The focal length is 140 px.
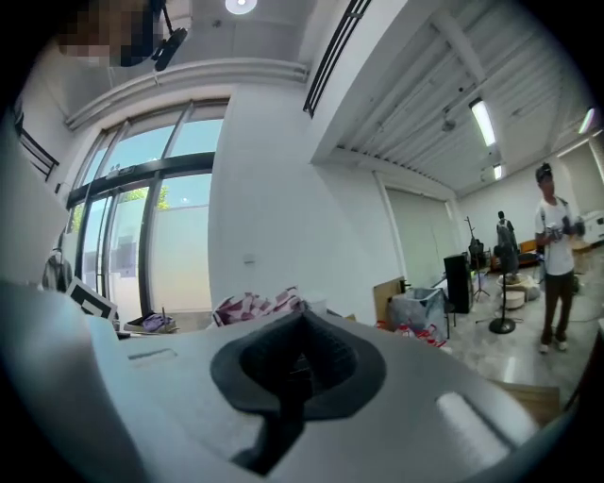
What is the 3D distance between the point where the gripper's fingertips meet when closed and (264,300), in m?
0.644

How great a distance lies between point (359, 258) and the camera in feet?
5.110

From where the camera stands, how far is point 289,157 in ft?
5.226

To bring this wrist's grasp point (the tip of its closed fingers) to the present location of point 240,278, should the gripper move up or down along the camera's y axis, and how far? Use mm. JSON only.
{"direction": "down", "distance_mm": 269}

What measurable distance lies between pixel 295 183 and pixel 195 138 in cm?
194.3

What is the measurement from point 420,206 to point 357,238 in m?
2.197

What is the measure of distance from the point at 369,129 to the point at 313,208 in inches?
51.02

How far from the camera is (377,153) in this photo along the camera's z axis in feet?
6.140

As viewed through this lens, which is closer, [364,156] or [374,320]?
[374,320]

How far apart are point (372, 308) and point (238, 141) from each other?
8.489 ft

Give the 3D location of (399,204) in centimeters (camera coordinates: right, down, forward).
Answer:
(173.5, -69.3, 226.2)

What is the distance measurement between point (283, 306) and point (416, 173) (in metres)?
3.490

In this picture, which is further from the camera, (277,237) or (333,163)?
(333,163)

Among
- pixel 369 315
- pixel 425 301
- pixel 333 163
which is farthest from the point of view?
pixel 333 163

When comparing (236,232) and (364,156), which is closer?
(236,232)

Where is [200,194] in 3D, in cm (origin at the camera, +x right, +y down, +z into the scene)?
(-129.9, -59.6, 150.6)

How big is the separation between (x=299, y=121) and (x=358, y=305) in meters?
2.681

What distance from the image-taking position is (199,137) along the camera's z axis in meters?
1.676

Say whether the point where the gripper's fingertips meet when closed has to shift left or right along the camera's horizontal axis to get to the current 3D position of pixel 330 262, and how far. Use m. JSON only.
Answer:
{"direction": "right", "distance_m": 0.281}

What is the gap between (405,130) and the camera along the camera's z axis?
4.525 ft

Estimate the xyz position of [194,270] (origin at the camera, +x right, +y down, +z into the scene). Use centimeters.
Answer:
(-119.5, 30.7, 131.9)

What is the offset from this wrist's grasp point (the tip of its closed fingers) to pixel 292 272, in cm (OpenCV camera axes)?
(-10.6, 22.8, 120.6)

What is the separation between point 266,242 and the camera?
130.4 centimetres

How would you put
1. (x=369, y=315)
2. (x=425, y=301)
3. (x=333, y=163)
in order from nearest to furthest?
(x=425, y=301)
(x=369, y=315)
(x=333, y=163)

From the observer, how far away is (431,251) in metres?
2.332

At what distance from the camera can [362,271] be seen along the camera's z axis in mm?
1537

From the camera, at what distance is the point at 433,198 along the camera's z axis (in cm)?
282.9
